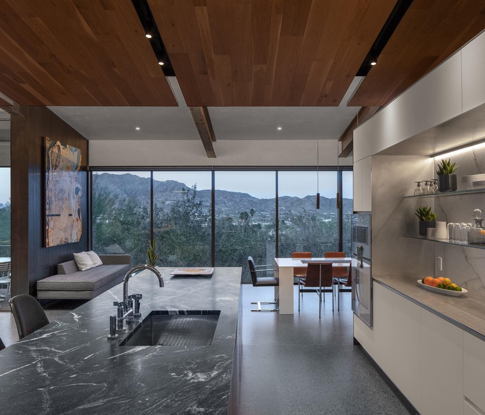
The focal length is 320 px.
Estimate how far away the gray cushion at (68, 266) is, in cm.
575.0
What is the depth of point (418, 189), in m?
2.85
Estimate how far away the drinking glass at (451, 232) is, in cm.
252.1
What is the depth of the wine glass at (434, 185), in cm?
271.9
